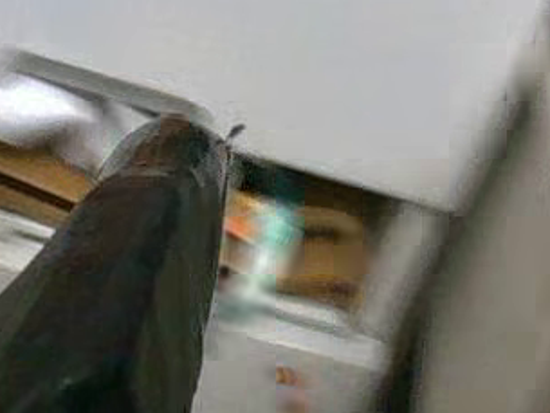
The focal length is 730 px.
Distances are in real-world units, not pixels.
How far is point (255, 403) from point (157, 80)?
0.897 feet

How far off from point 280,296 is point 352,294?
4.8 cm

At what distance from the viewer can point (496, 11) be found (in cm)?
34.0

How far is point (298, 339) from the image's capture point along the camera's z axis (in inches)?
20.20

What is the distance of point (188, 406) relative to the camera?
0.277 ft

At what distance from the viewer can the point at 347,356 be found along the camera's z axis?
0.517m

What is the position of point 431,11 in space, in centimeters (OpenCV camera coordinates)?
(7.6, -9.4, 34.6)

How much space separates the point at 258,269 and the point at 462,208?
130 millimetres

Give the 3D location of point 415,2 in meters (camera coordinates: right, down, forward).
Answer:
(0.068, -0.098, 0.344)

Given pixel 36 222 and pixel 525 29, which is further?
pixel 36 222

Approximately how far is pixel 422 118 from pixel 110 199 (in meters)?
0.334

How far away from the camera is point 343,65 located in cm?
37.7

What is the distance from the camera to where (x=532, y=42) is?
1.141ft

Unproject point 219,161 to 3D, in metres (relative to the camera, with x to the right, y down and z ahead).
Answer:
(-0.007, -0.006, 0.095)

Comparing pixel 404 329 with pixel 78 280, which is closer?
pixel 78 280

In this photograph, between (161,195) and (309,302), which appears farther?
(309,302)

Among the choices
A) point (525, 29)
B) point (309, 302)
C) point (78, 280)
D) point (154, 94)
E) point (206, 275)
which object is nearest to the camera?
point (78, 280)

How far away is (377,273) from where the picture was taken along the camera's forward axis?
1.601 feet

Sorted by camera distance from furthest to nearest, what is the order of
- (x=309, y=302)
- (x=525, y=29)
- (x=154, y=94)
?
(x=309, y=302) > (x=154, y=94) > (x=525, y=29)

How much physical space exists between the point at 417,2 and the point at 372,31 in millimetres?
28

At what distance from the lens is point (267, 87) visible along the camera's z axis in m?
0.394

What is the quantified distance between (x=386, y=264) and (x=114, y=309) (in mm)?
433

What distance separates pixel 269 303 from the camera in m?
0.484
